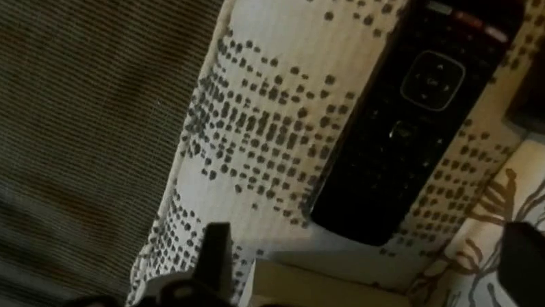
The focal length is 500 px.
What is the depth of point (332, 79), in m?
0.270
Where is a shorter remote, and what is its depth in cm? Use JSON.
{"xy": [458, 27], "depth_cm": 23.9}
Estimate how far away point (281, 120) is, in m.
0.286
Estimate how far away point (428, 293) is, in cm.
32.3
